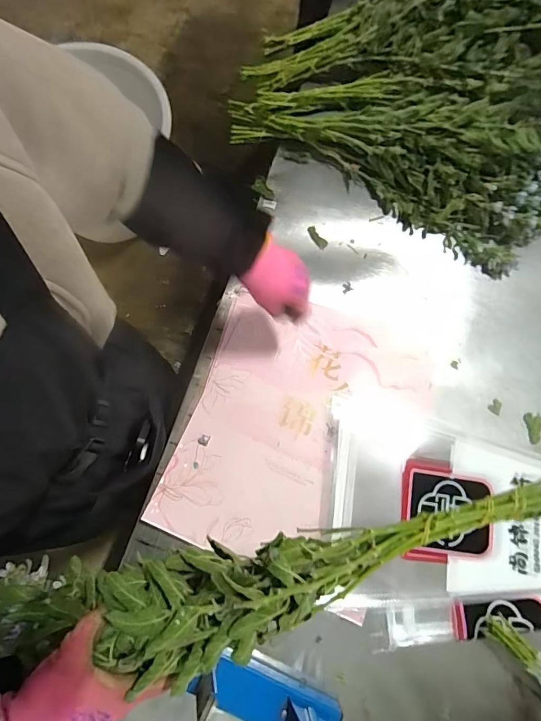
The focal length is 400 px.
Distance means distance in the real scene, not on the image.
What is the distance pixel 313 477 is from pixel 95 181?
475 mm

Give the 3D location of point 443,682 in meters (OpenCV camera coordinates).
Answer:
(0.269, 0.510, 0.627)

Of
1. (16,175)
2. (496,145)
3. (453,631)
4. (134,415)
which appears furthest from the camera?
(496,145)

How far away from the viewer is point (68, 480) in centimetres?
40.8

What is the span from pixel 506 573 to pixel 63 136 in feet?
2.423

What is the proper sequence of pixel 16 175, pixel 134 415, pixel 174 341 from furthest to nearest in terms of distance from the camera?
pixel 174 341 → pixel 134 415 → pixel 16 175

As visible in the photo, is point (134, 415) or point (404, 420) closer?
point (134, 415)

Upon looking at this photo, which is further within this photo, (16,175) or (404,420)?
(404,420)

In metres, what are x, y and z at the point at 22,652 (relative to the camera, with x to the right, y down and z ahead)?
(-0.228, 0.268, 0.346)

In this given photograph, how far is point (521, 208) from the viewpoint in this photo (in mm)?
699

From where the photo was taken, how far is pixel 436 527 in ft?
1.096

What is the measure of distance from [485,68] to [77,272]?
0.744 m

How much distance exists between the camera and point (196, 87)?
1.802 meters

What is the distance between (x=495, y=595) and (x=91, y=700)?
1.776ft

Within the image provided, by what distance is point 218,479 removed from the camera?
602 mm

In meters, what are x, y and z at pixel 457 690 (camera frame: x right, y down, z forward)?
(0.288, 0.516, 0.619)

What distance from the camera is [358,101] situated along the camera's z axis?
734 millimetres

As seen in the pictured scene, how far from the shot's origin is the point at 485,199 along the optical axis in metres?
0.711

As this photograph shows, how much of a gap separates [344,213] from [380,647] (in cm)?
68.5

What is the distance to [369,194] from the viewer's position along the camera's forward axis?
0.755m

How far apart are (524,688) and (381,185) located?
80.5cm

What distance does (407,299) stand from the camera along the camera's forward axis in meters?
0.713

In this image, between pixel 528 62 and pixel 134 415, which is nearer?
pixel 134 415
